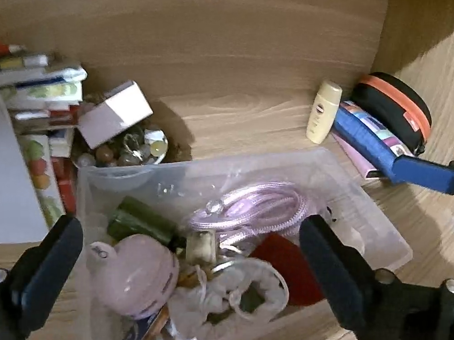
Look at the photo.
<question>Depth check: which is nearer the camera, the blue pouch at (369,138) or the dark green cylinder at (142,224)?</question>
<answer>dark green cylinder</answer>
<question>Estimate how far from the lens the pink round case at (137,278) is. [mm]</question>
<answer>156</answer>
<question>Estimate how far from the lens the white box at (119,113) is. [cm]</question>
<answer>25.7</answer>
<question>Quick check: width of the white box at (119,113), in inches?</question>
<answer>1.4</answer>
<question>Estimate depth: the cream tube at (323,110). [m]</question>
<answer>0.393</answer>
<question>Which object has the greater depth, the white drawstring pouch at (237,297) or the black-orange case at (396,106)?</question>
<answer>black-orange case</answer>
